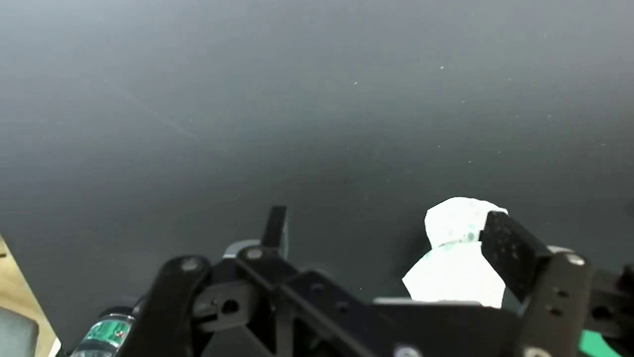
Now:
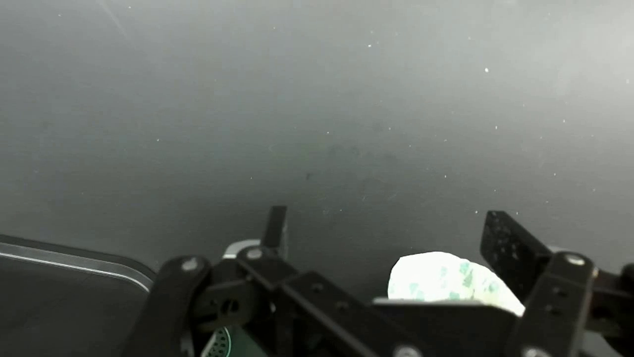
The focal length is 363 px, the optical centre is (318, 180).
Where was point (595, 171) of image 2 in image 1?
[547, 100]
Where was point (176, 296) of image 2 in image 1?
on the gripper
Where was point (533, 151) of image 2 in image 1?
[496, 104]
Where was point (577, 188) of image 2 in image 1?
[538, 116]
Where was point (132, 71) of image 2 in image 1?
[207, 159]
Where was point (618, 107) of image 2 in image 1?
[547, 50]
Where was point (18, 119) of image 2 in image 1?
[148, 216]
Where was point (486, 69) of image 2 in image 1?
[442, 64]
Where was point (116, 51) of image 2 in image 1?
[192, 151]
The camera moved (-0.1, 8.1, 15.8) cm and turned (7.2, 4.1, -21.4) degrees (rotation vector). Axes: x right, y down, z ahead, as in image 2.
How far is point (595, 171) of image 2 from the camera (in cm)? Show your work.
Match in image 1: (547, 100)
Lens distortion: small
Corrected for the turn = (547, 100) rotated by (-7.2, -4.1, 21.4) degrees = (516, 228)
Parallax in x = 516 - 595 = -79 px
Pixels from centre = 516 - 318 = 198 px
Depth = (focal length * move right - pixels from centre * move ahead) / parallax = (363 * (-0.1) - 198 * 15.8) / (-79) = (-36.3 - 3128.4) / (-79) = -3164.7 / (-79) = 40.1 cm
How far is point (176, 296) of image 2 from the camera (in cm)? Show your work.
Match in image 1: it moves with the camera, so can't triangulate
Depth ~ 9.3 cm
